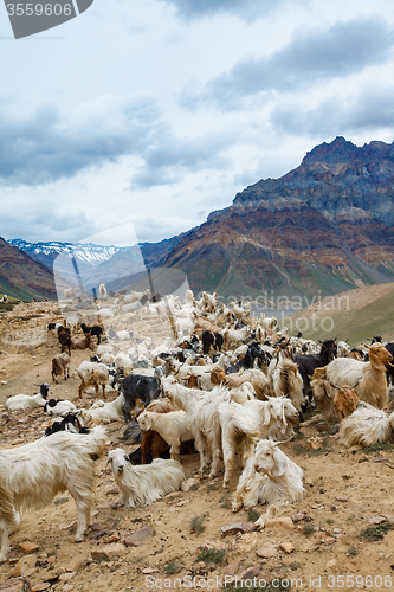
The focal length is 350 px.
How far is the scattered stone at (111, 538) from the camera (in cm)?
483.2
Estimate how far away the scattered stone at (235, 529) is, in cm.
432.4
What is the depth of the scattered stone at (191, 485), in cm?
618.4
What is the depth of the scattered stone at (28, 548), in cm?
501.6
